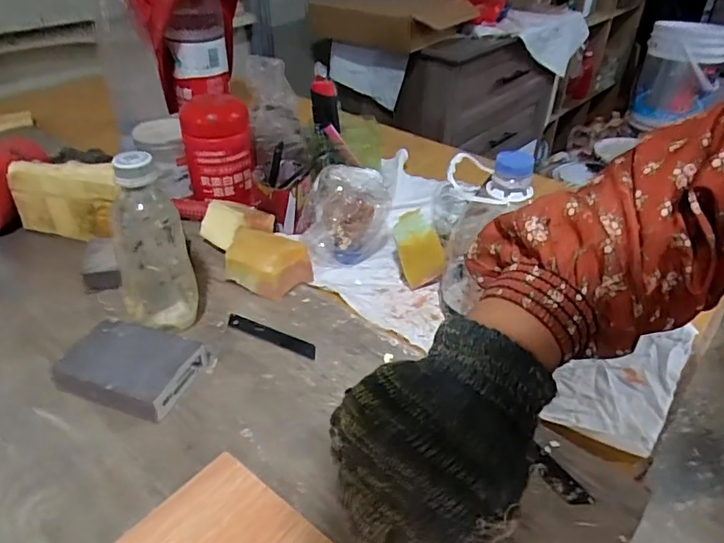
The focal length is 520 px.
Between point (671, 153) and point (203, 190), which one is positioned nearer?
point (671, 153)

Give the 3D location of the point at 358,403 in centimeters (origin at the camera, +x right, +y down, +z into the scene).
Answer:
(-0.2, 6.1, 24.1)

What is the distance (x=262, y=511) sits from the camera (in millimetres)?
290

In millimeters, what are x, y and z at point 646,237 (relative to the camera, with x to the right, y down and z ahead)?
(143, -17, 264)

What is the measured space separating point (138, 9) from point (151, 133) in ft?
0.54

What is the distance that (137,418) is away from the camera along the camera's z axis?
402 millimetres

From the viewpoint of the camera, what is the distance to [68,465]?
1.221ft

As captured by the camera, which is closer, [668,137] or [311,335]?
[668,137]

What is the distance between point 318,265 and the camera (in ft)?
1.90

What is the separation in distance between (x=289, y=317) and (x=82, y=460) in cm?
20.6

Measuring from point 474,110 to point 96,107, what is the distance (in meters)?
0.96

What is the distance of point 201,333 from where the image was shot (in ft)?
1.58

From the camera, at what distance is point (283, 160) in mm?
642

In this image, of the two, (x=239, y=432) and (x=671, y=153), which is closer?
(x=671, y=153)

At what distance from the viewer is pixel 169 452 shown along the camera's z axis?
38.6 centimetres

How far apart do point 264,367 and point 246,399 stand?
0.04 meters

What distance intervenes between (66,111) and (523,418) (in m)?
0.92

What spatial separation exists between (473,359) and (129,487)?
265 millimetres

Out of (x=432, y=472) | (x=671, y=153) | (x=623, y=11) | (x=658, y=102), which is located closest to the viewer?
(x=432, y=472)

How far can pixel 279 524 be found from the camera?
0.28 metres

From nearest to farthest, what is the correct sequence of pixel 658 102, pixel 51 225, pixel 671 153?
1. pixel 671 153
2. pixel 51 225
3. pixel 658 102

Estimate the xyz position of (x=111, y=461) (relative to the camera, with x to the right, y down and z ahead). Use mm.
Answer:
(-180, 137, 375)

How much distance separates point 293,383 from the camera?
0.44 m
